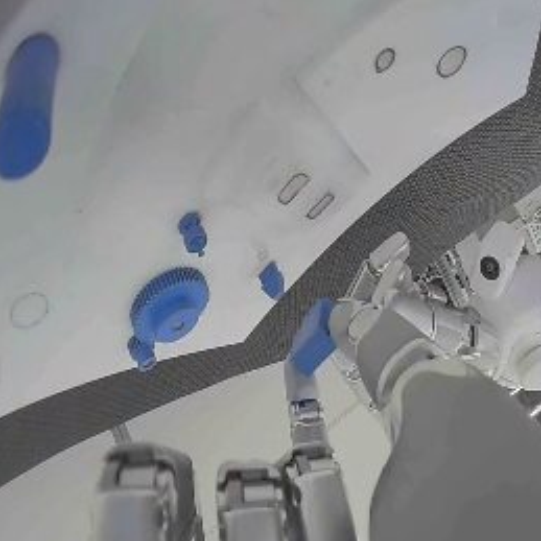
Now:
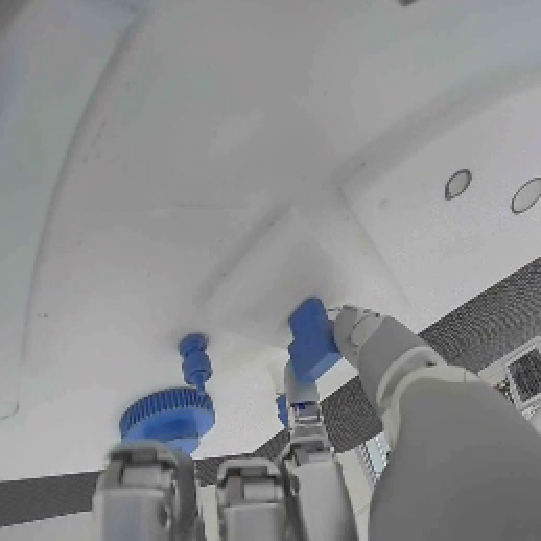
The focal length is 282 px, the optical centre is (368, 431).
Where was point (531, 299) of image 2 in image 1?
[491, 167]
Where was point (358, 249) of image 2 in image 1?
[314, 124]
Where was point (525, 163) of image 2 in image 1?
[442, 37]
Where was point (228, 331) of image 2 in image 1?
[219, 204]
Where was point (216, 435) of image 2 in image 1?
[211, 313]
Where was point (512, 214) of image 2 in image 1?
[441, 78]
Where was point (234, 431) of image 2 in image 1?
[227, 314]
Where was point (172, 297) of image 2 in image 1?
[175, 182]
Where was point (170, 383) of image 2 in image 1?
[172, 263]
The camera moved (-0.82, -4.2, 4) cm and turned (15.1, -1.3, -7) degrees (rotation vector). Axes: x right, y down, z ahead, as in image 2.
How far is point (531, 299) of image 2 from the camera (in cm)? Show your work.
In image 1: (491, 167)
Lens distortion: too large to triangulate
Estimated depth ≈ 31.9 cm
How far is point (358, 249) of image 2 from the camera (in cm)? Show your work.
In image 1: (314, 124)
Lens distortion: too large to triangulate
Estimated depth ≈ 12.2 cm
